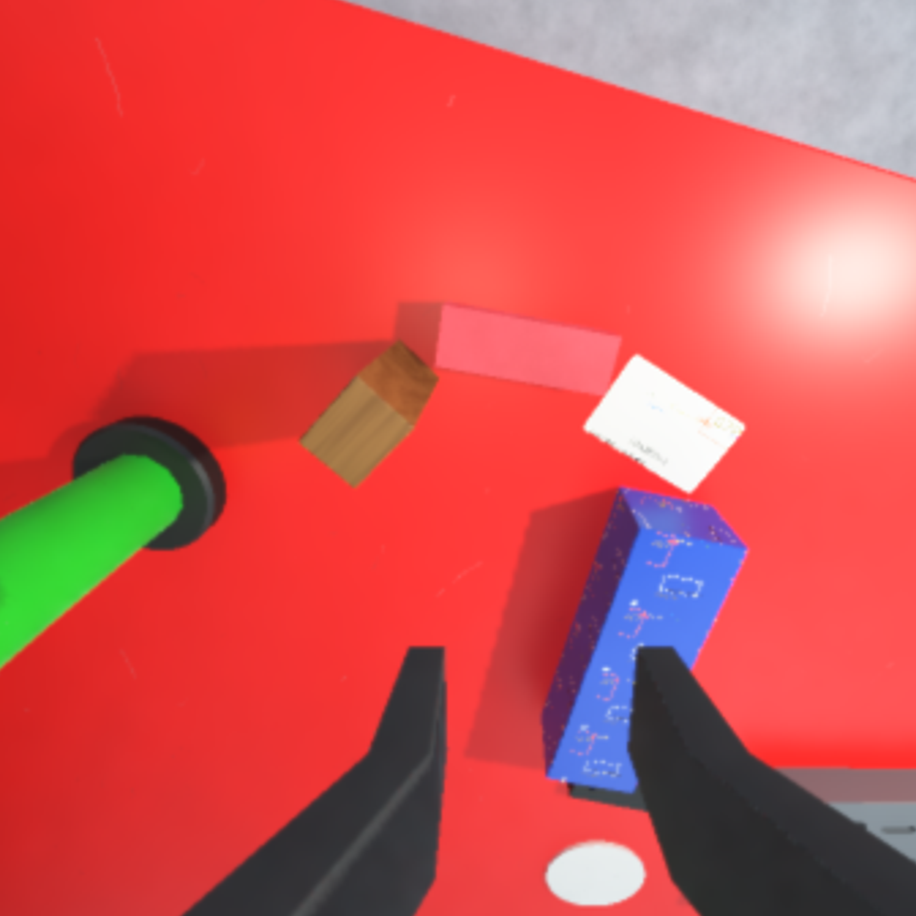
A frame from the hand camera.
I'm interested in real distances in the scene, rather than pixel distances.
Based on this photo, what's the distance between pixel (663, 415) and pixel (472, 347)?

12.8 centimetres

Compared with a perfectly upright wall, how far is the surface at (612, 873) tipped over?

90°

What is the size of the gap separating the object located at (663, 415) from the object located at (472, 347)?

0.7 centimetres

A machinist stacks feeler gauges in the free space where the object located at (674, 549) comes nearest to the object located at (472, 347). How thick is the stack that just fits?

6.9 centimetres

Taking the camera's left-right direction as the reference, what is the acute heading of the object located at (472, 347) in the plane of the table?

8°

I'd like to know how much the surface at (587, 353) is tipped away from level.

0°

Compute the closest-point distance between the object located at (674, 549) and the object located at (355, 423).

13.6 centimetres

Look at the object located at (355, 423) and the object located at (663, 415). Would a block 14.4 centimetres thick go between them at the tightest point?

no

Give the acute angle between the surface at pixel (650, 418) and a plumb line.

90°

